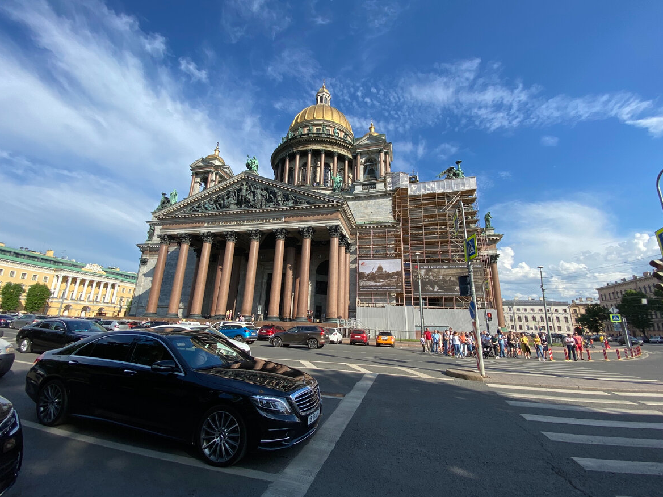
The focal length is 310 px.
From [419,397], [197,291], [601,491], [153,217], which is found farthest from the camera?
[153,217]

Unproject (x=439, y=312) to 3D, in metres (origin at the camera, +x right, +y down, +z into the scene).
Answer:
(11.56, 6.82, 33.06)

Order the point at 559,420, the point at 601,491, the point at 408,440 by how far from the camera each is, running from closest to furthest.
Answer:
the point at 601,491, the point at 408,440, the point at 559,420

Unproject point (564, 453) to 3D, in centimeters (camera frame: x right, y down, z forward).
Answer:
(344, 303, 454)

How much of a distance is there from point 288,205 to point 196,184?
29262 mm

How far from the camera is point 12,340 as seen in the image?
18.6 meters

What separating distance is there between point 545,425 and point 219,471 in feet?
19.1

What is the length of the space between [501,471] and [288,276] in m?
32.4

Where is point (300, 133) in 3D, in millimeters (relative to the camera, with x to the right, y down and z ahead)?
(-5705, -21115, 57060)

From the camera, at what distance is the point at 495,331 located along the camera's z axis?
112 feet

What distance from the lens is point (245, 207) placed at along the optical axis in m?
36.5

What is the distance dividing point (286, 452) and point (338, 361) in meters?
10.3

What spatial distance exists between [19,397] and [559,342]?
69.5 meters

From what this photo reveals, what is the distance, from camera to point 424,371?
12162 millimetres

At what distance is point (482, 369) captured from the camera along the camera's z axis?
1068cm

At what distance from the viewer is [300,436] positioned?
4107 millimetres

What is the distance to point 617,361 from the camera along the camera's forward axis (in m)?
22.4

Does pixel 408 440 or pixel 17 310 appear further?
pixel 17 310

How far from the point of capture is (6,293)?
222 ft

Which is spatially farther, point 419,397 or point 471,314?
point 471,314

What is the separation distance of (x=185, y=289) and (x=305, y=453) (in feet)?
144

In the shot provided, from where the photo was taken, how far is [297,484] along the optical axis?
136 inches

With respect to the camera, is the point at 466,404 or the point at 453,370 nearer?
the point at 466,404
